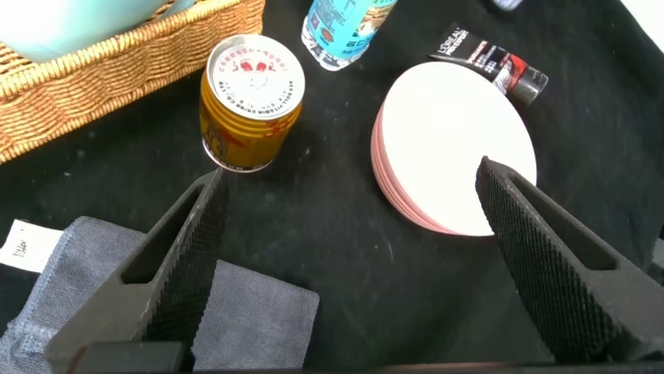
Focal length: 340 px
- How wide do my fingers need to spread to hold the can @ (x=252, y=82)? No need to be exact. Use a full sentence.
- Measured across, the can @ (x=252, y=82) comes to 6 cm.
